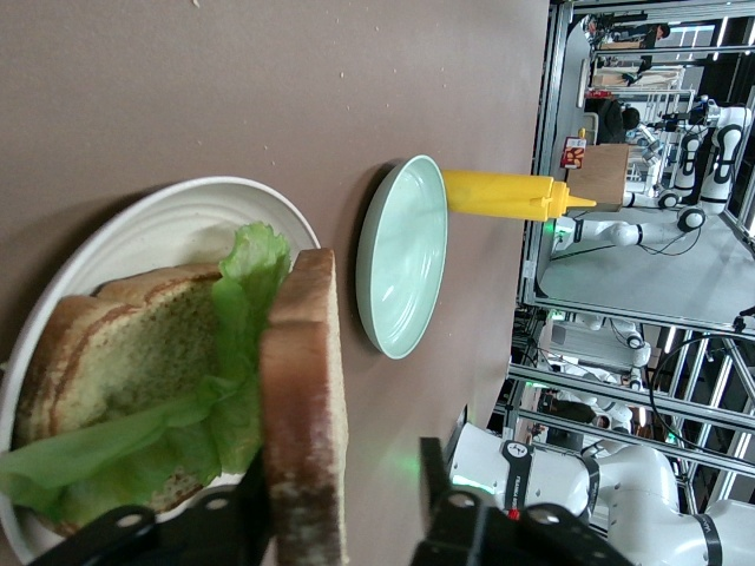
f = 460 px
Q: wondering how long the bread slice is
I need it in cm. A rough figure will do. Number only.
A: 8
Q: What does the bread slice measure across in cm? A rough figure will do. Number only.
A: 5
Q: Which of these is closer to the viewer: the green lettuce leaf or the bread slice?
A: bread slice
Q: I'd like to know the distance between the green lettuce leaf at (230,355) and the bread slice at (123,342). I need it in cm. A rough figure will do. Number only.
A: 5
